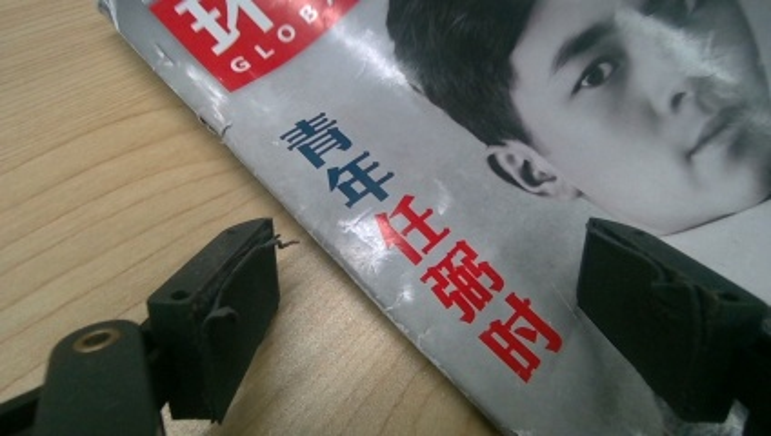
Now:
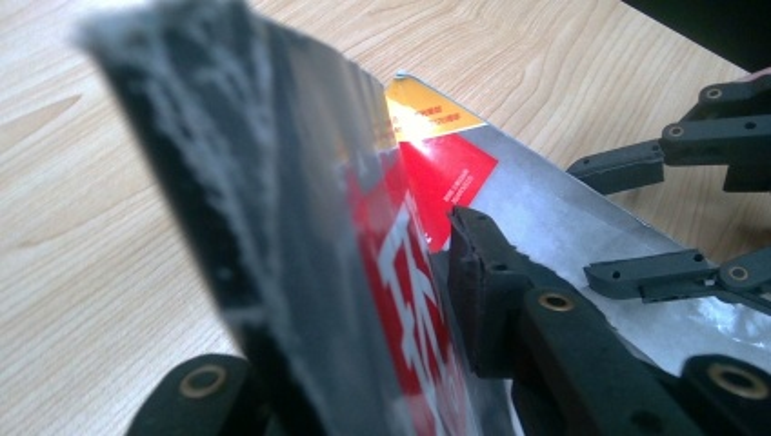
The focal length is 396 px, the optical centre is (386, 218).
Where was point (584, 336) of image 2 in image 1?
on the gripper
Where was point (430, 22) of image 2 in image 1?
out of view
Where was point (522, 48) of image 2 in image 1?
out of view
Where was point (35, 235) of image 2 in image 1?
out of view
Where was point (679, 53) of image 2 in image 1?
out of view
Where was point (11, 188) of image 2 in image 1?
out of view
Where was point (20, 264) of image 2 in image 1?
out of view
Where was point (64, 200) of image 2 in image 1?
out of view
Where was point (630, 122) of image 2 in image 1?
out of view
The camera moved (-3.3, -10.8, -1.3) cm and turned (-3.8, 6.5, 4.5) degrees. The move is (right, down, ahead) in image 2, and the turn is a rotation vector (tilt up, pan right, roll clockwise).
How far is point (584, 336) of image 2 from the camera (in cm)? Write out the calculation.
Same point in image 1: it moves with the camera, so can't triangulate
Estimated depth ≈ 6.0 cm
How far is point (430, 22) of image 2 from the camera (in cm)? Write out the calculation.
Same point in image 1: out of view, so can't triangulate
Estimated depth ≈ 24.4 cm
